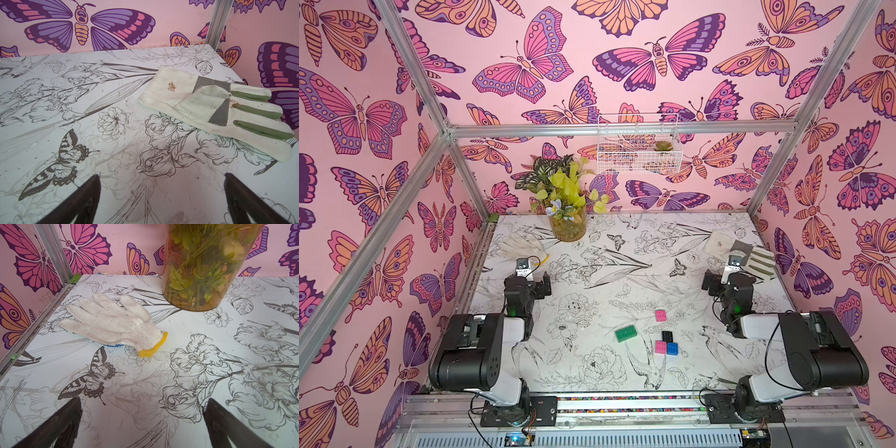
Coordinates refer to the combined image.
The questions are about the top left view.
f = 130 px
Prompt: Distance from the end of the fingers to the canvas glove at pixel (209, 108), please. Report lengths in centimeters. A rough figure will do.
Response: 14 centimeters

